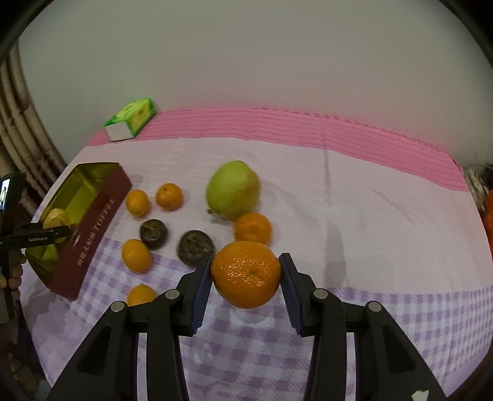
Using a depth slice that isolates whichever of the green pear-like fruit at 233,188 and the tangerine at 245,269 is nearer, would the slice exclude the tangerine at 245,269? Return JSON. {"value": "no"}
Suppose someone insists the green pear-like fruit at 233,188 is not closer to the camera than the tangerine at 245,269. Are they right or wrong? Return JSON. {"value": "right"}
